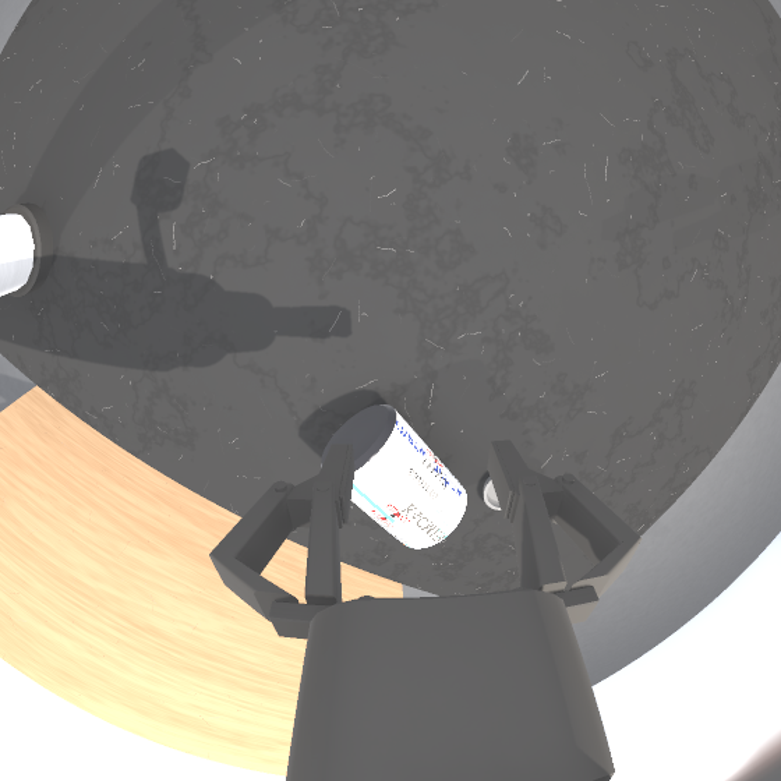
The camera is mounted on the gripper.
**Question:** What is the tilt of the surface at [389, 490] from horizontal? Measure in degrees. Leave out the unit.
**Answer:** 9

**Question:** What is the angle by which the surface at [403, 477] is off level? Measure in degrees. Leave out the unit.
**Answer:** 31

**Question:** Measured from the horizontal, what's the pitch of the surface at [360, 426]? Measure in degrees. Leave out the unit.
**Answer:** 90

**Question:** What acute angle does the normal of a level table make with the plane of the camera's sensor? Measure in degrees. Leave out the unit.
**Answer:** 64

